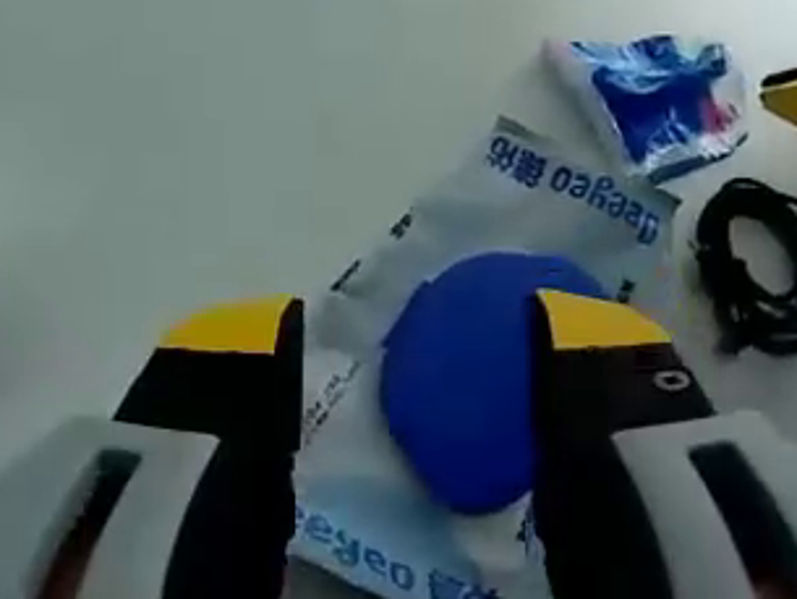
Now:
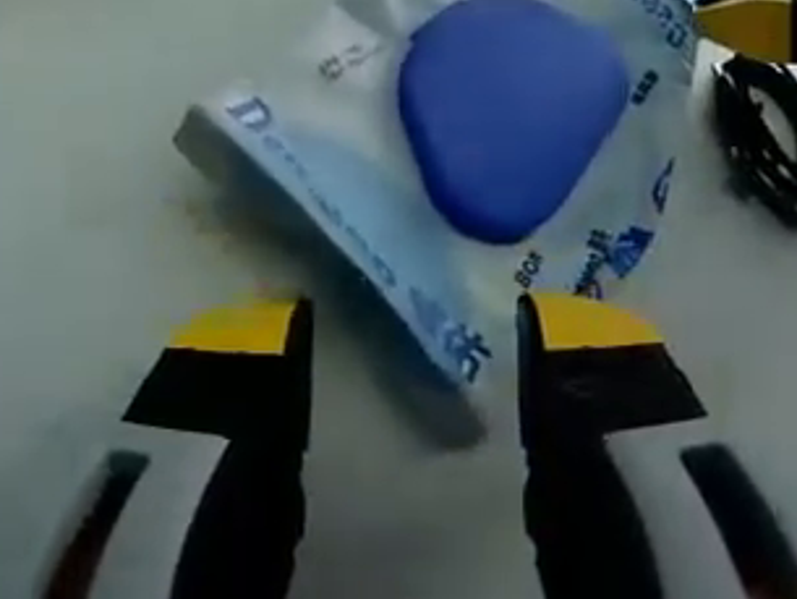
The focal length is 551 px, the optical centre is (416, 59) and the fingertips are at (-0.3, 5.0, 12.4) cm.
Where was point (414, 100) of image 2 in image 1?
[397, 407]
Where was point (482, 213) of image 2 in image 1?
[478, 492]
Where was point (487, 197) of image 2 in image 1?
[480, 474]
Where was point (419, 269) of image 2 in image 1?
[431, 555]
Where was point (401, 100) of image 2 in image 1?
[385, 412]
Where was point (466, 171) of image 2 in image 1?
[457, 458]
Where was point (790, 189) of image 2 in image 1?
[784, 327]
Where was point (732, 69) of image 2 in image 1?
[713, 220]
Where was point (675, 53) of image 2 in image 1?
[650, 250]
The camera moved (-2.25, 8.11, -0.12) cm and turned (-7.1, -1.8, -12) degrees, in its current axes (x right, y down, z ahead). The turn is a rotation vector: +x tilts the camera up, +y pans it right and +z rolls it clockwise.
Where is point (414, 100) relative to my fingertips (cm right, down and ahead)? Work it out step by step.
In image 1: (397, 407)
Lens distortion: too large to triangulate
Estimated depth ≈ 16.6 cm
Right of the camera = (x - centre x) * depth / focal length = (414 - 416) * 16.6 / 551 = -0.1 cm
Down from the camera = (y - centre y) * depth / focal length = (100 - 59) * 16.6 / 551 = 1.2 cm
From the fingertips = (right, down, depth) - fingertips = (-0.1, 1.2, 16.6) - (-0.3, 5.0, 12.4) = (0.2, -3.8, 4.2) cm
Between the fingers? no
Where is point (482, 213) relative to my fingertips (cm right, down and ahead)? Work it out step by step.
In image 1: (478, 492)
Lens distortion: too large to triangulate
Estimated depth ≈ 15.0 cm
Right of the camera = (x - centre x) * depth / focal length = (482 - 416) * 15.0 / 551 = 1.8 cm
Down from the camera = (y - centre y) * depth / focal length = (213 - 59) * 15.0 / 551 = 4.2 cm
From the fingertips = (right, down, depth) - fingertips = (1.8, 4.2, 15.0) - (-0.3, 5.0, 12.4) = (2.1, -0.8, 2.6) cm
Between the fingers? no
